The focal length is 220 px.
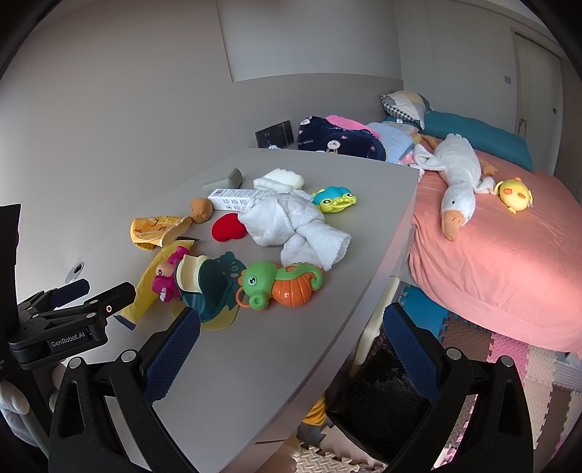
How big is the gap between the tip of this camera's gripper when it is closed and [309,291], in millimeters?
66

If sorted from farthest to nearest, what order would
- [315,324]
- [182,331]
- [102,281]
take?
[102,281] → [315,324] → [182,331]

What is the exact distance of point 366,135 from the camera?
0.617 metres

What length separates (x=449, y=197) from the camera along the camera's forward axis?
649 mm

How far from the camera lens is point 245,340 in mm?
181

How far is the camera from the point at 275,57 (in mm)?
571

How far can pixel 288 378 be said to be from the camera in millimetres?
150

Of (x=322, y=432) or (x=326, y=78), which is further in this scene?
(x=326, y=78)

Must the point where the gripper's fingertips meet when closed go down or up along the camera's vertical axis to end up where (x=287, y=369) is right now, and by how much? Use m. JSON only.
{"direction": "down", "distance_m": 0.061}

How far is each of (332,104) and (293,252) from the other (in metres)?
0.992

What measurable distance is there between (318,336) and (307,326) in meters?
0.014

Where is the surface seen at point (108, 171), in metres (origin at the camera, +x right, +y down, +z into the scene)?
(-0.392, -0.157, 0.341)

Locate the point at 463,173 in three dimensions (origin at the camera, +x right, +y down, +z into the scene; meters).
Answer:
(0.747, -0.311, 0.716)

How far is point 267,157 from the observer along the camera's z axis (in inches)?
20.71

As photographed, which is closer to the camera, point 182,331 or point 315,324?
point 182,331

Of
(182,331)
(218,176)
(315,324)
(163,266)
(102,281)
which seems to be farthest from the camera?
(218,176)

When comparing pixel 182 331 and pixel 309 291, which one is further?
pixel 309 291

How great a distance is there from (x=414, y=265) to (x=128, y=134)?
1031 mm

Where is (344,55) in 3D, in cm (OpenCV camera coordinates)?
(29.6, -104.9, 88.1)

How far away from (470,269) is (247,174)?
0.831 m

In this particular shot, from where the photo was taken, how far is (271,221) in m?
0.230

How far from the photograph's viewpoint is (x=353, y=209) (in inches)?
11.93

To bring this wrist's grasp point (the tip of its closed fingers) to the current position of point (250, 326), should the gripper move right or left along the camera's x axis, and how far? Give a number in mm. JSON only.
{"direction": "left", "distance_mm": 38}

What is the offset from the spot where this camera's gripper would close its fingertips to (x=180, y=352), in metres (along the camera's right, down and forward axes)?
(-0.050, 0.011, -0.048)

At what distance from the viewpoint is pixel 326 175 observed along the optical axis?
0.395 meters

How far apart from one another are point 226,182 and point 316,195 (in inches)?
6.82

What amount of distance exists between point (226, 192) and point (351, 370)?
0.710 m
